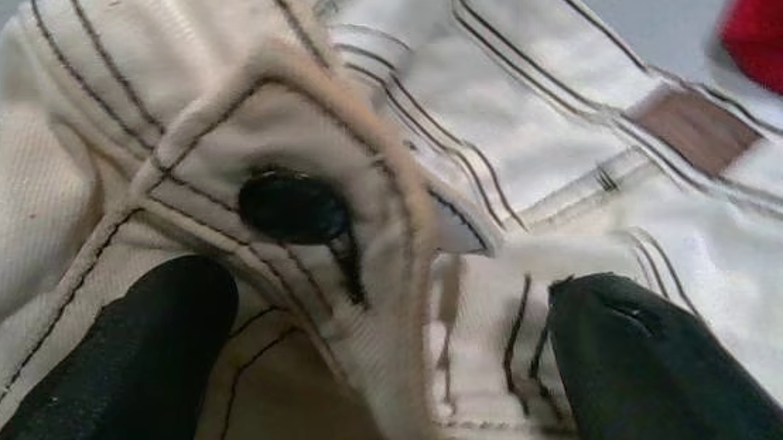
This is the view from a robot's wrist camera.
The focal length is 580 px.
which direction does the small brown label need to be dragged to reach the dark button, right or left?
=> left
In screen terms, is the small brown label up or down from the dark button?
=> up
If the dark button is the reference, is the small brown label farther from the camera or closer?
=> farther
